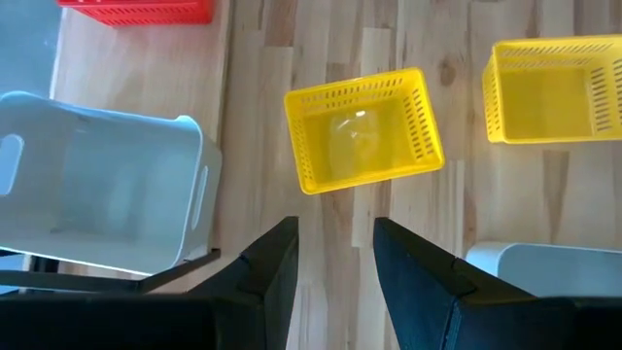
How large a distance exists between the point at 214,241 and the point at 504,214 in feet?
1.142

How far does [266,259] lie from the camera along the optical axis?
73 millimetres

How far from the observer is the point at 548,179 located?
37.3 centimetres

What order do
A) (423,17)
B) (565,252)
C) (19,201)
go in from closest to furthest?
(19,201), (565,252), (423,17)

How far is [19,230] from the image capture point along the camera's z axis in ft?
1.000

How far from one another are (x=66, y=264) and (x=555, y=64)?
64.0cm

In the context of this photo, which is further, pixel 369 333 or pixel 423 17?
pixel 423 17

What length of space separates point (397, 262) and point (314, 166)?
0.301 meters

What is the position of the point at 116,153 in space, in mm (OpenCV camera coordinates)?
(-227, -29, 360)

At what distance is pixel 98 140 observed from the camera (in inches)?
14.13

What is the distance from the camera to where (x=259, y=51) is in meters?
0.402

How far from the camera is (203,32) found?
364mm

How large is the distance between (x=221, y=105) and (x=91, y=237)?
0.671 ft

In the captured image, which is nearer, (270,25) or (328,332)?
(328,332)

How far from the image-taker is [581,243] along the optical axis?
365 mm

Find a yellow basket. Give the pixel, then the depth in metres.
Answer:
(364, 127), 0.385 metres

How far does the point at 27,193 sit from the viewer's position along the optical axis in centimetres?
31.7

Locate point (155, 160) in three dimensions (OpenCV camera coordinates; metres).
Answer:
(-0.183, -0.020, 0.362)
